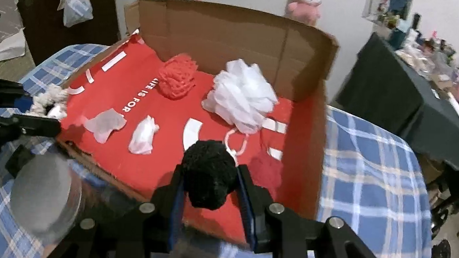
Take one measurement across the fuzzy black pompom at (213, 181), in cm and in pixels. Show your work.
Real size ≈ 3.7 cm
Opposite edges: (194, 143), (224, 203)
Apparent size = √((224 - 194)² + (203 - 143)²) = 67 px
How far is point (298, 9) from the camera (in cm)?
85.8
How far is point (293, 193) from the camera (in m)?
0.196
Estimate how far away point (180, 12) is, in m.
0.312
